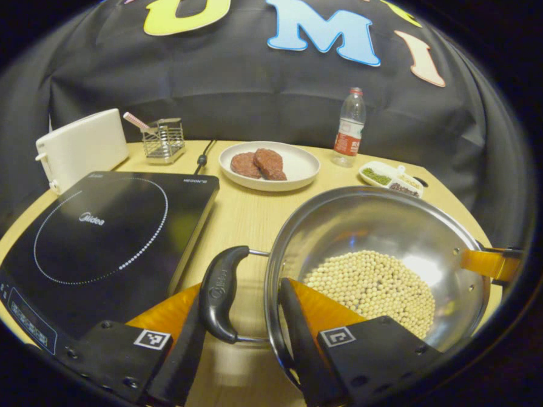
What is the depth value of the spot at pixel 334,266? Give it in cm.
I'd estimate 20.6 cm.
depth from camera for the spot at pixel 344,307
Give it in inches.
Its depth is about 3.8 in.
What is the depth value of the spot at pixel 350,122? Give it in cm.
38.7 cm.
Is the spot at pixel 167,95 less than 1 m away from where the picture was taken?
yes
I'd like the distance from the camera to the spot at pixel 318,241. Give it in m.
Roughly 0.207 m from the viewpoint.
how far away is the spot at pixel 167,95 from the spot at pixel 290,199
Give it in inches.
Roughly 20.5 in in a straight line.
